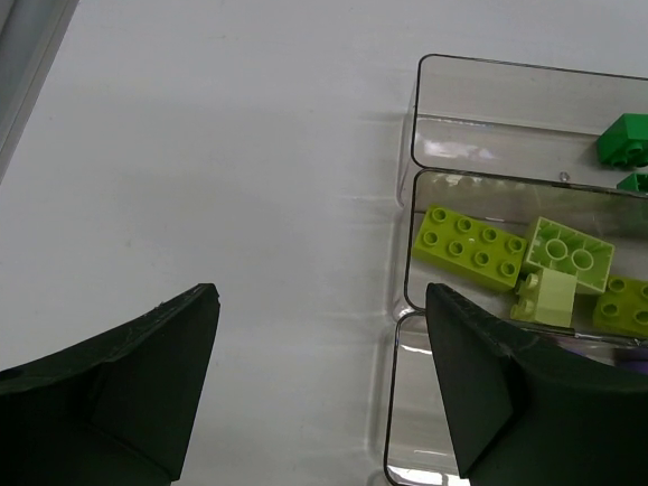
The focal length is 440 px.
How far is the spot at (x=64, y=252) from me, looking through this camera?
28.8 cm

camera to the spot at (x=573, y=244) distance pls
25.9 cm

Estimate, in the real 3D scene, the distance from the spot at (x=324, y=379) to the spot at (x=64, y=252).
18.7 cm

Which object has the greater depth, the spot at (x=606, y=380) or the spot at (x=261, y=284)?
the spot at (x=261, y=284)

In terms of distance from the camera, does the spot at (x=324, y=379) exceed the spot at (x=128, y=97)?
no

